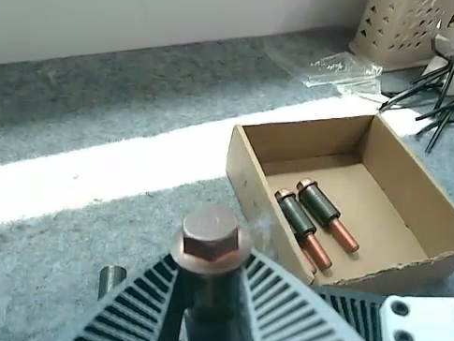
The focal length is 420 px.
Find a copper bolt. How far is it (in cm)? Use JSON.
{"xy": [311, 243], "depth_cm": 33.5}
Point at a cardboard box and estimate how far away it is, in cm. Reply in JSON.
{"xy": [415, 238], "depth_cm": 37.2}
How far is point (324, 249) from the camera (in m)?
0.345
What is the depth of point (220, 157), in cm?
39.9
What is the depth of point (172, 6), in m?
0.482
